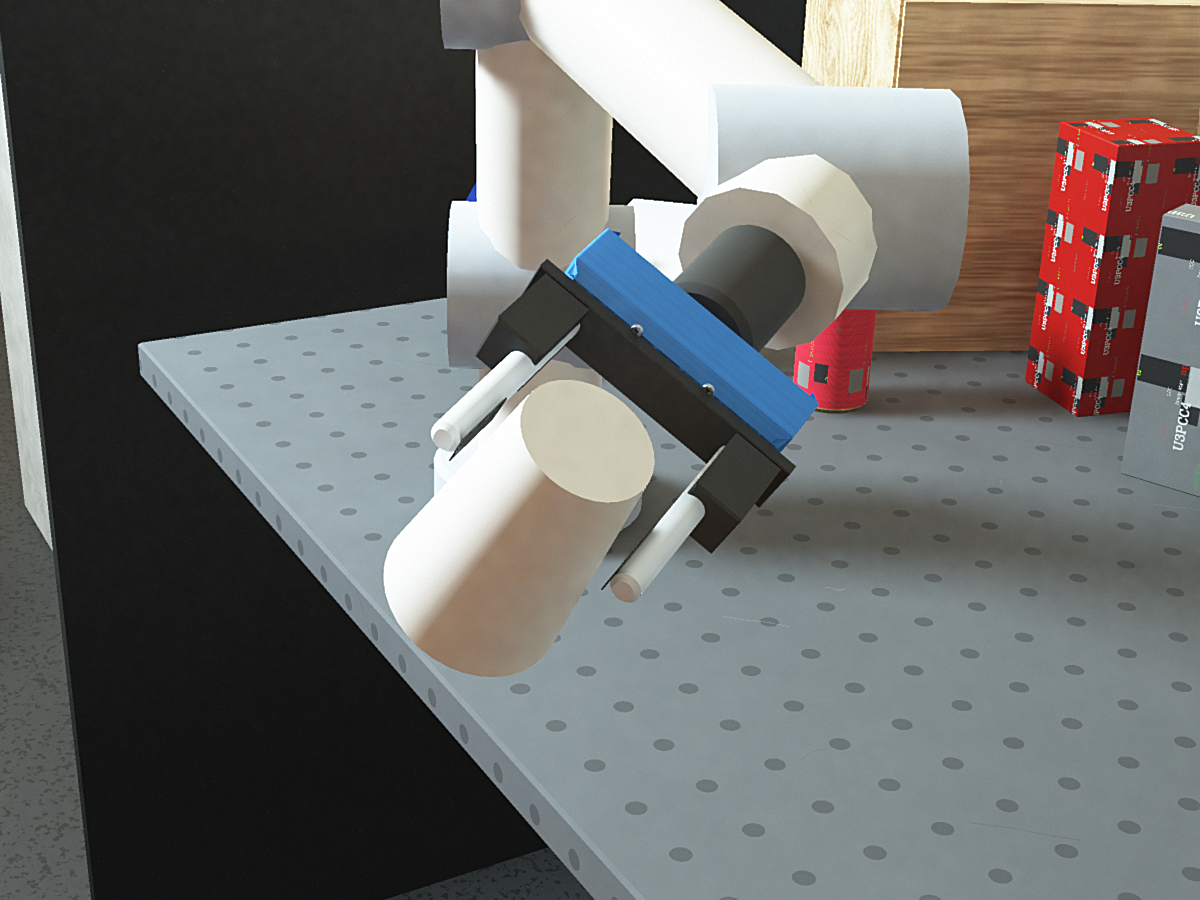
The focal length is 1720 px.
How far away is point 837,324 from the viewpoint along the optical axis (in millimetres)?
1175

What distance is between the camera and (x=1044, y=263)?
1.233 metres

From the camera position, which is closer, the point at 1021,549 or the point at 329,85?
the point at 1021,549

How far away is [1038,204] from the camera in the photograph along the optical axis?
50.48 inches

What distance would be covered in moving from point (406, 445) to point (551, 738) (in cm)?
35.8

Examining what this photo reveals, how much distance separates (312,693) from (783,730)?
3.769 feet

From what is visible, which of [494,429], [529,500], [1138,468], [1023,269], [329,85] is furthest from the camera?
[329,85]

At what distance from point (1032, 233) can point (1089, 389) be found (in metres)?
0.148

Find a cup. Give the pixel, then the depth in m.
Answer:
(519, 531), 0.541 m

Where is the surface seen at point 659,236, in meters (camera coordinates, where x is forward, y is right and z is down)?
(1.580, 0.055, -0.196)

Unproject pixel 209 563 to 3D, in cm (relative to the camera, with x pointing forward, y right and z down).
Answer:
(177.7, -40.2, 11.7)

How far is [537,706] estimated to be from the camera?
0.847 m

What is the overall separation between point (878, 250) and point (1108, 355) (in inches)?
21.13

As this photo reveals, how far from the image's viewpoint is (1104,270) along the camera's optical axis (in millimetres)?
1170

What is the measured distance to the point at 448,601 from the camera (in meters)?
0.569

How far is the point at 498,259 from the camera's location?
952 mm

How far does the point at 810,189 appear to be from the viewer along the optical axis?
692 mm

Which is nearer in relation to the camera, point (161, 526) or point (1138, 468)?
point (1138, 468)
